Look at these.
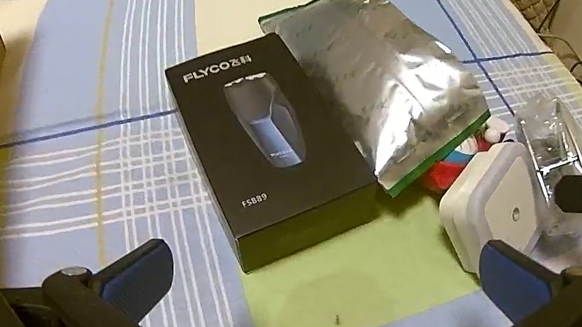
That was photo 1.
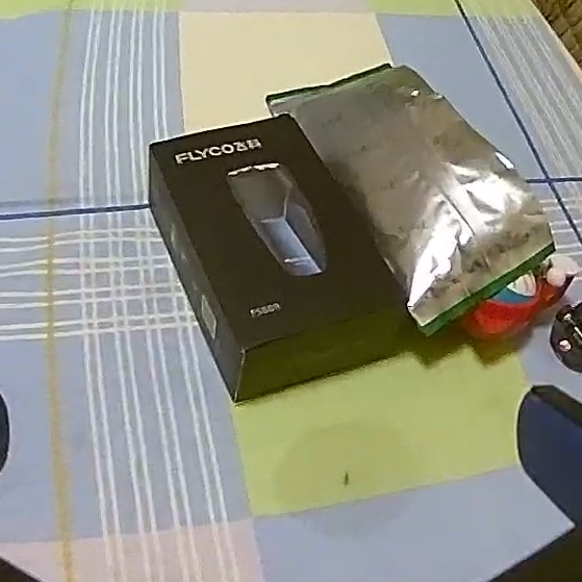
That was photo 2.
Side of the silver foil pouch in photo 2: right.
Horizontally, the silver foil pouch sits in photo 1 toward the right.
